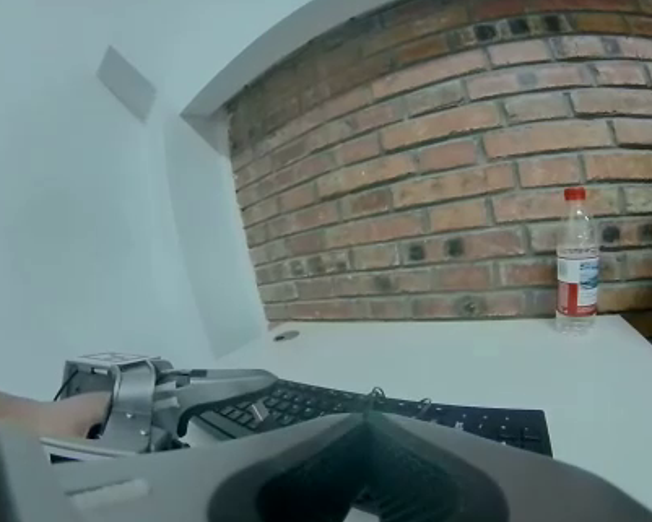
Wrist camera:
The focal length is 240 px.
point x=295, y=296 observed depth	31 inches
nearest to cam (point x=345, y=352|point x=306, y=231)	point x=345, y=352
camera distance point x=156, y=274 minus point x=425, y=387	15 inches
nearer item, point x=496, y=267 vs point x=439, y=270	point x=496, y=267
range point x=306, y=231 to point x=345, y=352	14 inches
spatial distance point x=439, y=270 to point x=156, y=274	31 inches
